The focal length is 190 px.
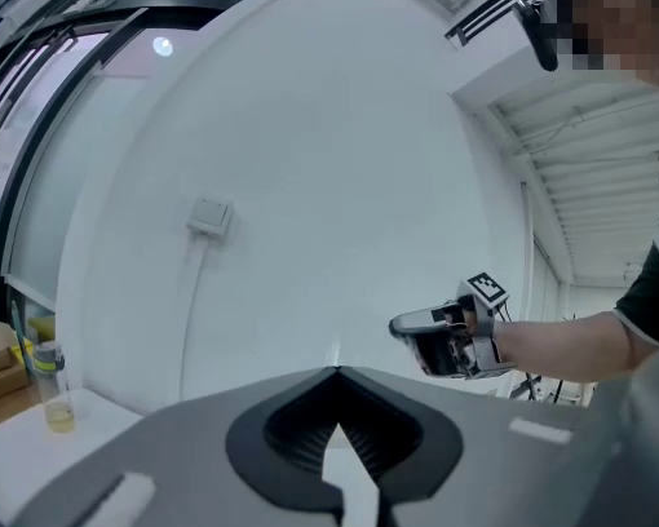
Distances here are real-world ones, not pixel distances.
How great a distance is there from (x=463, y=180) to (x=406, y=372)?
2.952 feet

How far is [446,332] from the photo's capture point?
24.8 cm

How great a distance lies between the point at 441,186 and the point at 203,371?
1.02m

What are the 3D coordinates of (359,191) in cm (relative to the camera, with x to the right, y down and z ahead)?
(9.0, -21.9, 57.0)

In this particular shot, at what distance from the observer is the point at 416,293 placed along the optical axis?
623mm

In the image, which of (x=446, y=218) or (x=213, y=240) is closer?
(x=213, y=240)

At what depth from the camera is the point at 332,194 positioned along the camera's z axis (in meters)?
0.54

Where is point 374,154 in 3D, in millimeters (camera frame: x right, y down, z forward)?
(144, -367, 598)

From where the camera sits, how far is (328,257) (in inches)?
20.60

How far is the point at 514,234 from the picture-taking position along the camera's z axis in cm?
105.5

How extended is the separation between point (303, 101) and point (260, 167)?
28.2cm

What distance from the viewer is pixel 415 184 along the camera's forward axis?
65.5cm

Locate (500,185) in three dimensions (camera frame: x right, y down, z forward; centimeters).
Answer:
(113.9, -54.9, 100.0)

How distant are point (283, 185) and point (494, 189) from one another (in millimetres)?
1240

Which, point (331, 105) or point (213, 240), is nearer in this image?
point (213, 240)

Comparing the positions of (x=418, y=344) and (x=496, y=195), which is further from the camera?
(x=496, y=195)

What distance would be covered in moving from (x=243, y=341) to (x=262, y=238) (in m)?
0.26

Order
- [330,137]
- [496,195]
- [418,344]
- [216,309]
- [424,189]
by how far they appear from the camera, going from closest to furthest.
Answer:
[418,344] → [216,309] → [330,137] → [424,189] → [496,195]

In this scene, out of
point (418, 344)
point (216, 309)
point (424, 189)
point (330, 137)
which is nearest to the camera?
point (418, 344)

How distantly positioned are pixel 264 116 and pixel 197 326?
58.3 cm

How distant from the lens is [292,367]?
46.4 centimetres

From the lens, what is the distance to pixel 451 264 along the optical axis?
70.5cm

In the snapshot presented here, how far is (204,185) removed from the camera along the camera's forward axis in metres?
0.42
